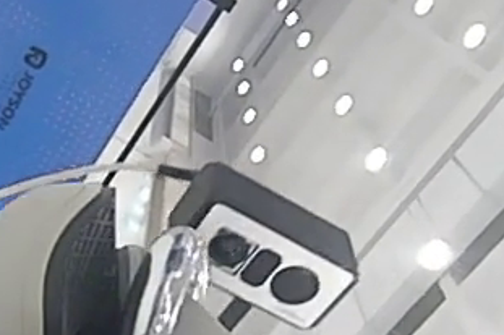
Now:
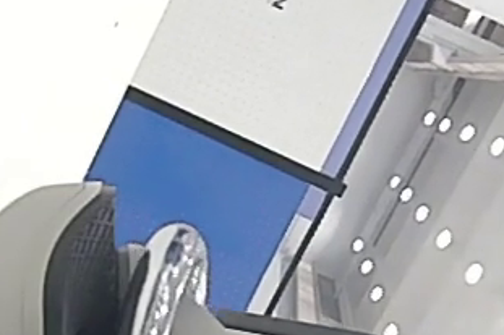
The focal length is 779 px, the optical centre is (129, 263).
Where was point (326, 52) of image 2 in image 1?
out of view
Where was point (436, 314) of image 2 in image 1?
[302, 141]
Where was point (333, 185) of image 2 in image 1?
out of view
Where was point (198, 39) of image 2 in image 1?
out of view
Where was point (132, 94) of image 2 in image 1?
out of view
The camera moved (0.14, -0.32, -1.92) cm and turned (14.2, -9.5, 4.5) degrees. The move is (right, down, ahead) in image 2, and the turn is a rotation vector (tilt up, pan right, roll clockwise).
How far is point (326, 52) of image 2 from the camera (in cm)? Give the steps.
Same point in image 1: out of view, so can't triangulate
Depth ≈ 291.7 cm
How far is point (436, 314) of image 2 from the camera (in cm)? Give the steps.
Same point in image 1: (302, 141)
Lens distortion: small
With the camera's turn undone = (302, 141) rotated by (-14.2, 9.5, -4.5) degrees = (439, 315)
Disparity in x = 439 - 436 = 3 px, too small to triangulate
Depth ≈ 1209.3 cm
